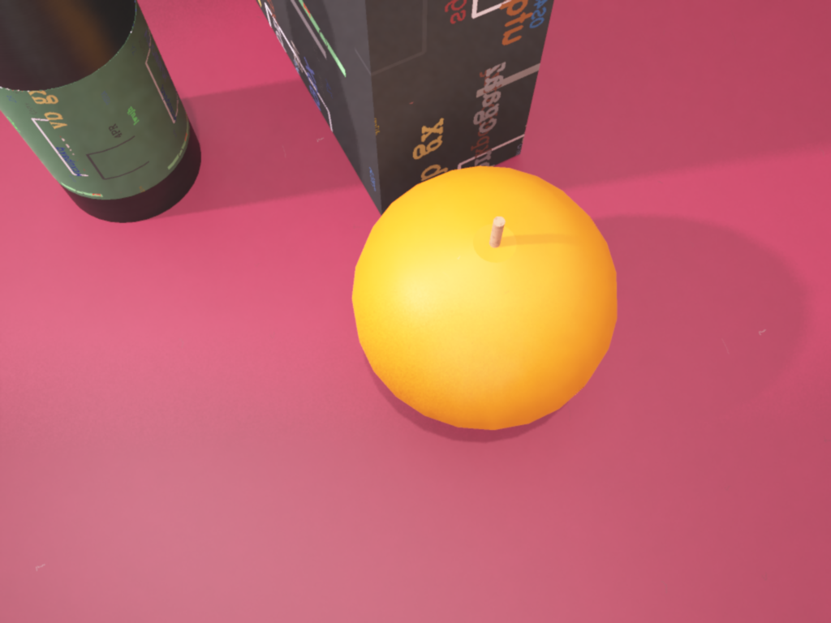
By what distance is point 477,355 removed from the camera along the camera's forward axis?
0.18 meters

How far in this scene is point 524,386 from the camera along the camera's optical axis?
182mm

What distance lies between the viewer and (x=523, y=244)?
179mm

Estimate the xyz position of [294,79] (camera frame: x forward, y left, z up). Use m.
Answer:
(0.275, 0.043, 0.081)

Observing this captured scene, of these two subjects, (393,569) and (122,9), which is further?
(393,569)

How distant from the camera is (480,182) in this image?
0.19 meters

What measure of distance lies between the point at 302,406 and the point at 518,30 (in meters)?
0.12

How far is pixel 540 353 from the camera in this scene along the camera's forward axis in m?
0.18

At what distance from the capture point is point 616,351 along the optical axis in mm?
236

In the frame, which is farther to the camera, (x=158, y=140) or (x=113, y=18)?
(x=158, y=140)

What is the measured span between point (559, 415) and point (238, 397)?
0.311 ft

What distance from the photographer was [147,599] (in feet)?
0.69

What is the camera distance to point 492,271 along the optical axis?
17.6 cm

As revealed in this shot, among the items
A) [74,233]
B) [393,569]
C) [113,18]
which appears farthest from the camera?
[74,233]

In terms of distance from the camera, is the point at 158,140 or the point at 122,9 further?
the point at 158,140

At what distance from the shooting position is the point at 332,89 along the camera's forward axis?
0.772ft

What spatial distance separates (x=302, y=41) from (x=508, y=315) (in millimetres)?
123

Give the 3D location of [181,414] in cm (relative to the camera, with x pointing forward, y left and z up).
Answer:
(22.9, 6.9, -3.0)

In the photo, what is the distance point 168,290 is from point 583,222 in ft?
0.43

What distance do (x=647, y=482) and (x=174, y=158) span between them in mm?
171

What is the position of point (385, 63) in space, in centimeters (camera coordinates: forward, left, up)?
(18.7, 0.7, 5.9)

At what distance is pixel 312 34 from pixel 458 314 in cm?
10.3

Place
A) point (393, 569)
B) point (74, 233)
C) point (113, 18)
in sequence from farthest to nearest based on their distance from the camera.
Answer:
1. point (74, 233)
2. point (393, 569)
3. point (113, 18)
